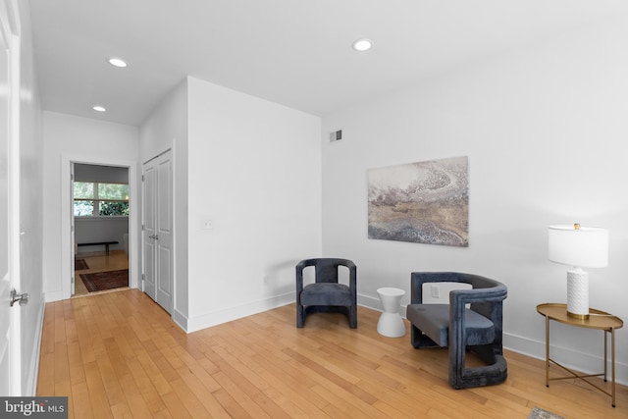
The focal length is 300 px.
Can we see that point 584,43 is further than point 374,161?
No

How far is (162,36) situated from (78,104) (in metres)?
2.36

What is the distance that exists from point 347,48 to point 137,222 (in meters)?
4.16

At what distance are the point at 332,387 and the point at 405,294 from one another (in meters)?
1.63

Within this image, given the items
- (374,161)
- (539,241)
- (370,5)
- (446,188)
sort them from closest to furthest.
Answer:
(370,5) → (539,241) → (446,188) → (374,161)

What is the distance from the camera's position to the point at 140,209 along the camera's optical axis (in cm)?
468

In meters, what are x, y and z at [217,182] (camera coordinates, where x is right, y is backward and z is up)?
(-1.11, -3.38, 0.31)

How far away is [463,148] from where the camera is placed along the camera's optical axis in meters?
3.00

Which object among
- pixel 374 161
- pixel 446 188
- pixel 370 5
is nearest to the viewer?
pixel 370 5

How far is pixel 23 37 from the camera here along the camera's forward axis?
171 centimetres

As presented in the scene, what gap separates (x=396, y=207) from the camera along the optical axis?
354cm

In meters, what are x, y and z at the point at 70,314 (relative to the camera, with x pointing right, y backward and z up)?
(-3.02, -3.66, -1.30)

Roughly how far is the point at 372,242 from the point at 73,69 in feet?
12.5

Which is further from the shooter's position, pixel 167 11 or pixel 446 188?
pixel 446 188

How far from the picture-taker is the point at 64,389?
7.05ft

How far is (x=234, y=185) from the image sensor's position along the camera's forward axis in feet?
11.6

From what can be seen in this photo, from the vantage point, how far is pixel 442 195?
3146mm

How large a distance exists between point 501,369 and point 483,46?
2.68 meters

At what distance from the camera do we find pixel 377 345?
2.82 m

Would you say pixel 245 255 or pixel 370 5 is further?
pixel 245 255

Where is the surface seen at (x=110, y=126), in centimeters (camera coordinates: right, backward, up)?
(-321, -465, 131)

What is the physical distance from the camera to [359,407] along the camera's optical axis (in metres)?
1.94

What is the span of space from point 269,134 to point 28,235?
2594 millimetres
